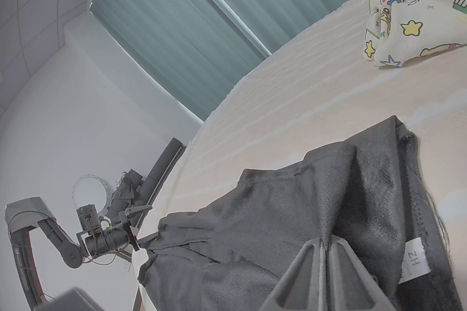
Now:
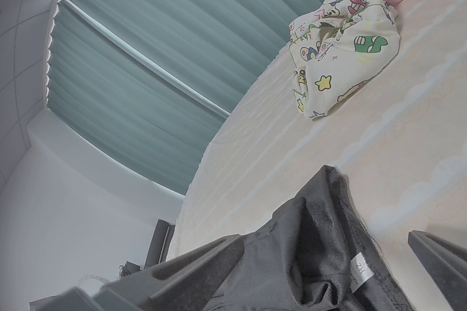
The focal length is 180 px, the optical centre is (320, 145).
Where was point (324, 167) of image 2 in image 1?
[394, 118]
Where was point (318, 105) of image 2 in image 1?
[397, 50]
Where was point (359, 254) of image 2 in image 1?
[417, 239]
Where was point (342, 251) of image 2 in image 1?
[397, 227]
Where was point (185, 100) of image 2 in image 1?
[232, 30]
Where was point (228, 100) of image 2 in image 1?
[273, 41]
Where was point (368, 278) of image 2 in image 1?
[422, 274]
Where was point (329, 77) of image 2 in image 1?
[419, 24]
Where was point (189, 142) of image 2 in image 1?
[224, 72]
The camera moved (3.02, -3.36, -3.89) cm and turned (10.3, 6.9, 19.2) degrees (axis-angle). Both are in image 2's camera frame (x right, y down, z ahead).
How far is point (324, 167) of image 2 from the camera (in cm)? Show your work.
Match in image 1: (394, 118)
Lens distortion: small
Corrected for the turn = (394, 118) rotated by (-10.3, -6.9, -19.2) degrees = (362, 132)
Disparity in x = 362 - 324 = 38 px
Pixels from centre = 362 - 320 = 42 px
Depth = (focal length × move right - pixels from centre × move ahead) / disparity = (180 × 3.02 - 42 × (-3.89)) / 38 = (543.6 - (-163.38)) / 38 = 706.98 / 38 = 18.6 cm
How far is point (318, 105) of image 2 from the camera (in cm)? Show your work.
Match in image 1: (397, 50)
Lens distortion: too large to triangulate
Depth ≈ 23.0 cm
